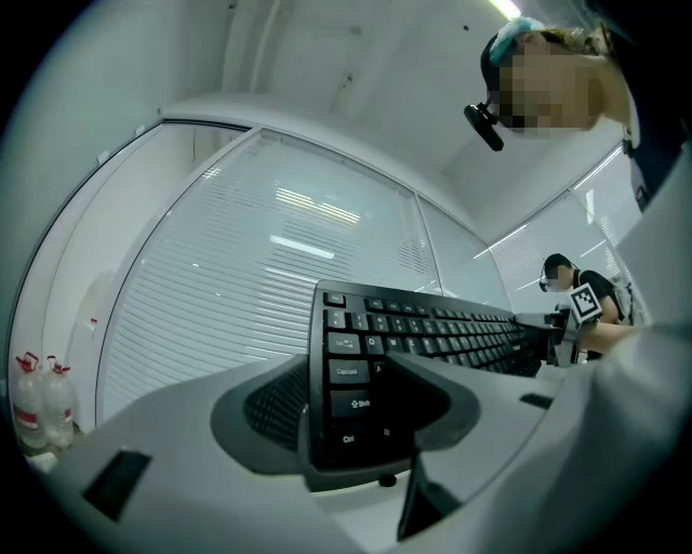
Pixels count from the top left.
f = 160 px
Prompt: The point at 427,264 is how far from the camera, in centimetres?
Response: Around 81.8 centimetres

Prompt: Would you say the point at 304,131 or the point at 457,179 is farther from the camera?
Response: The point at 457,179

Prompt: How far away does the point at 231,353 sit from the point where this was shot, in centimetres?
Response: Around 32.2 centimetres

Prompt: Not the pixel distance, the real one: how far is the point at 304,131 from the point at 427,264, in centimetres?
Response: Around 119.8 centimetres

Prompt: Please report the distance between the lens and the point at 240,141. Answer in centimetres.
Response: Around 63.2 centimetres

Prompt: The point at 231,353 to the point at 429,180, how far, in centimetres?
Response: Around 201.8 centimetres

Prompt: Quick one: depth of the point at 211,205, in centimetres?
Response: Around 45.5 centimetres

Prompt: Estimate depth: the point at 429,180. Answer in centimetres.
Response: Around 145.8 centimetres

